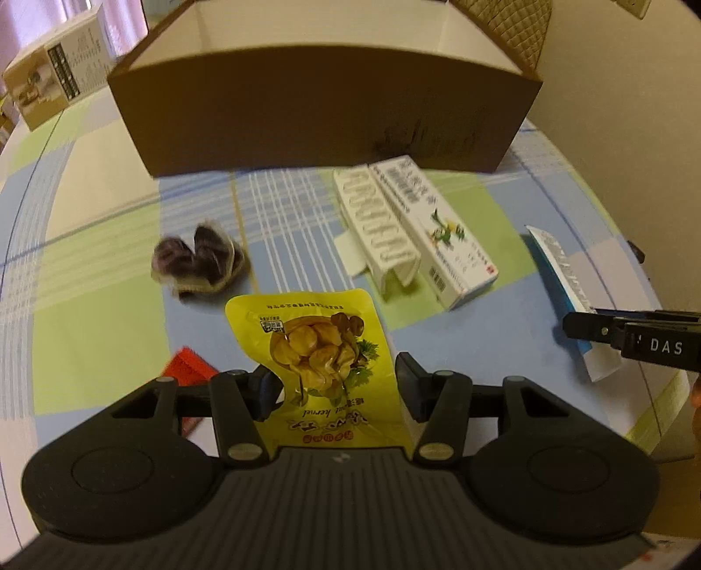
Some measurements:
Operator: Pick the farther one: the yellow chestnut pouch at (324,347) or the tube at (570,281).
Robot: The tube
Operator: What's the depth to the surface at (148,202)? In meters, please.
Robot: 0.256m
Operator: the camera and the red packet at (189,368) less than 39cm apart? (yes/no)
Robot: Yes
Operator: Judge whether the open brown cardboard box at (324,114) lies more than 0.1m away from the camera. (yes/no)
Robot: Yes
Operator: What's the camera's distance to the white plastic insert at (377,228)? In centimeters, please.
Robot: 20.2cm
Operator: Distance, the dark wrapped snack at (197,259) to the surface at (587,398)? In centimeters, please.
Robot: 30.5cm
